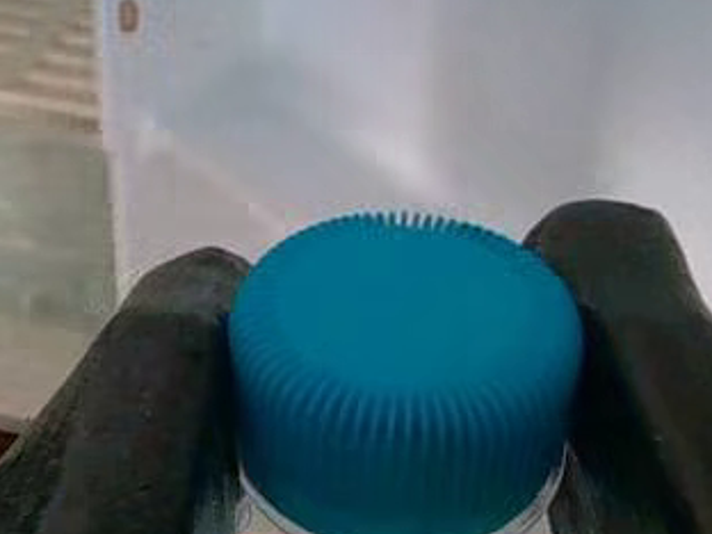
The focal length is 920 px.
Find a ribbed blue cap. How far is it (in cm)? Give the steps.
Position in the image: (405, 348)
Opposite edges: (238, 384), (571, 384)
Size in pixels = 571 - 238 = 333 px
Actual size ≈ 2.7 cm
Depth = focal length · actual size / size in pixels = 920 · 2.7 / 333 = 7.5 cm
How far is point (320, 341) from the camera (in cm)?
7.4
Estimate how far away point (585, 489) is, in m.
0.076
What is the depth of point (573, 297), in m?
0.078
